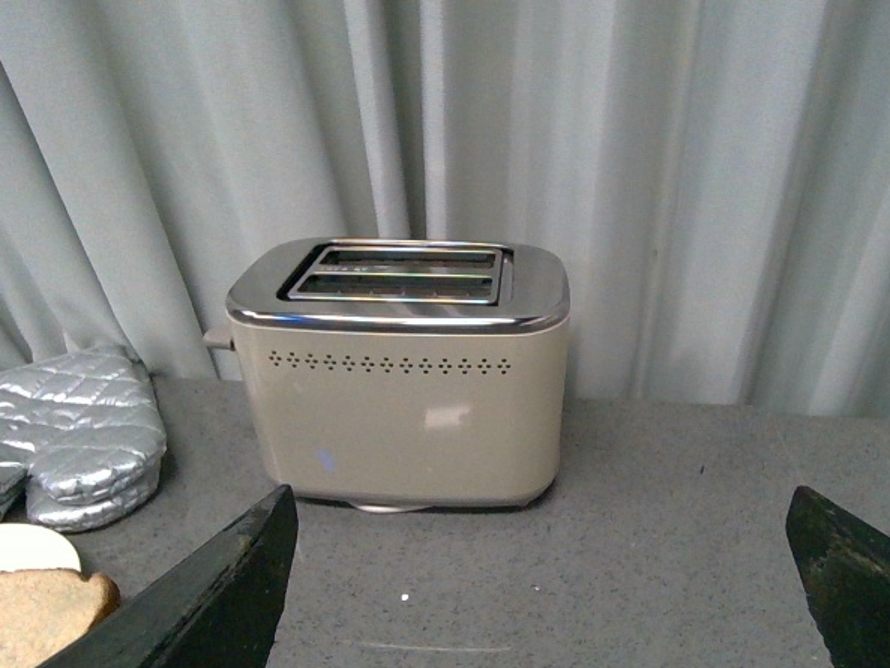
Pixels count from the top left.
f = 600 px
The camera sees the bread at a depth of 40.2 cm.
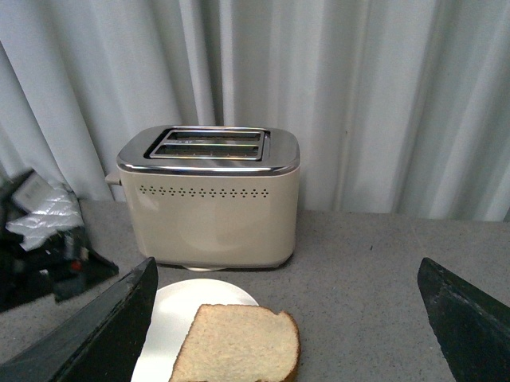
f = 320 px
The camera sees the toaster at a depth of 40.8 cm.
